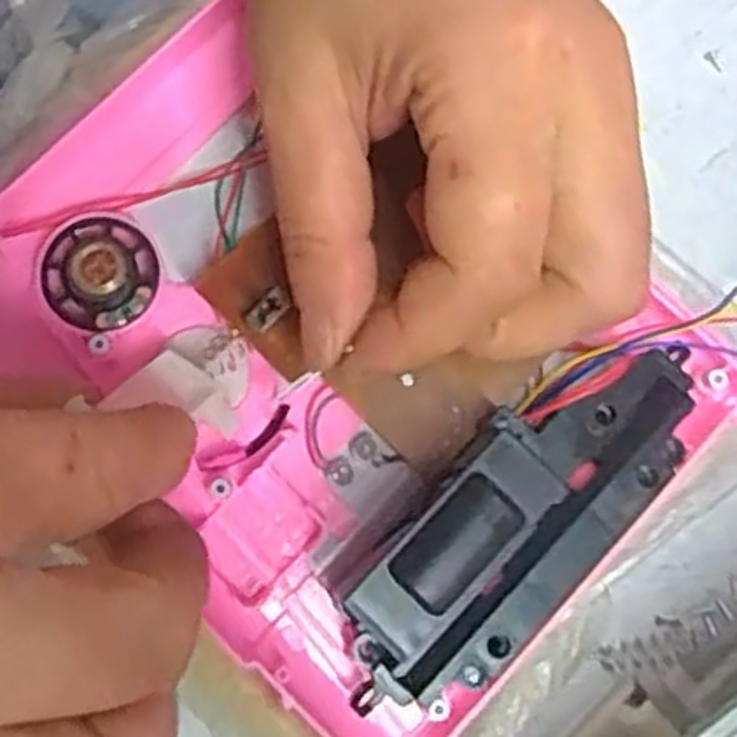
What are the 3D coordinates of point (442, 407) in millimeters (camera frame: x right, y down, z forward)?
(17, 9, 251)

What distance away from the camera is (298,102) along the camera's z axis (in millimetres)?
207

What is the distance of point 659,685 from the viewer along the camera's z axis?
0.281m

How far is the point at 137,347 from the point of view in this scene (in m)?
0.252

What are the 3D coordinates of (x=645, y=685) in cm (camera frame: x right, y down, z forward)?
(7.1, 8.2, 28.1)

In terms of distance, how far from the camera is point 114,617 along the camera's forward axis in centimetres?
16.4

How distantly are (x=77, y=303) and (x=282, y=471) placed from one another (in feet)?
0.213

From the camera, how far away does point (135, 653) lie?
16.5 centimetres

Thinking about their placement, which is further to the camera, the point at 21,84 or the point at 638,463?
the point at 21,84

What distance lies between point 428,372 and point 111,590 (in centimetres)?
10.6

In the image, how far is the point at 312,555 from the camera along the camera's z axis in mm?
250

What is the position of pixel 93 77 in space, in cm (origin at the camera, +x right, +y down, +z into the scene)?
(-7.1, -7.5, 25.7)

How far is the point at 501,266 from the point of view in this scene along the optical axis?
18.9cm

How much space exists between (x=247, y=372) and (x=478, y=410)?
0.057 metres

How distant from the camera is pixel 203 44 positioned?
0.263m

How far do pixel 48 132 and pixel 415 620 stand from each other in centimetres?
14.9

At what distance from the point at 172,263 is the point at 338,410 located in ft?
0.184

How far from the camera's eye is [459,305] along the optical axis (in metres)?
0.195
